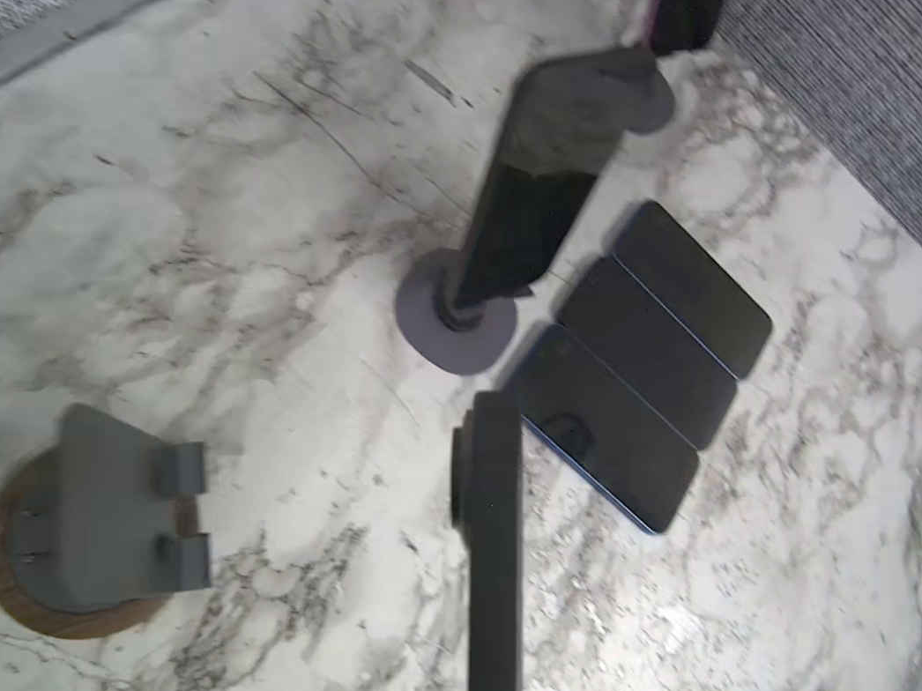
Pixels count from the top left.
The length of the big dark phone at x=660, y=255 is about 14 cm.
